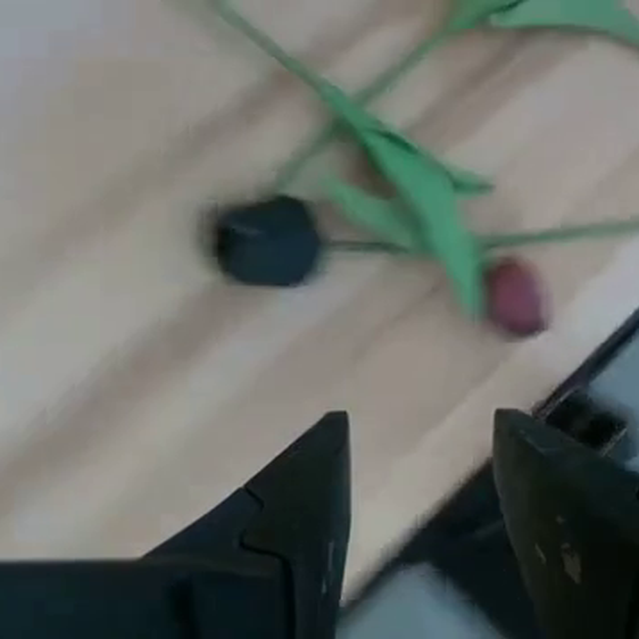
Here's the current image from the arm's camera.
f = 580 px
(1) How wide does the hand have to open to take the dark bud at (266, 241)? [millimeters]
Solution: 43 mm
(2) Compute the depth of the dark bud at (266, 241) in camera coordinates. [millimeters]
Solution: 209 mm
